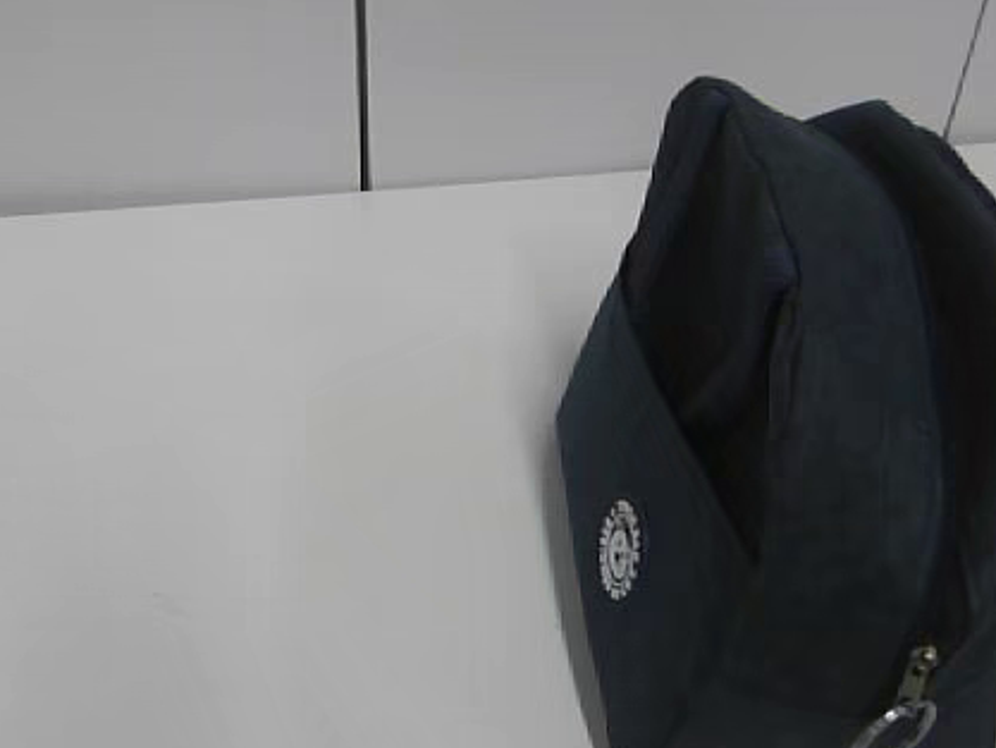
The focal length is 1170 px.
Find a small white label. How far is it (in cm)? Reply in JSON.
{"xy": [619, 546], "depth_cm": 40.8}
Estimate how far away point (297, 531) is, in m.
0.487
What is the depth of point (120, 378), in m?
0.554
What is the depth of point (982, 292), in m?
0.330
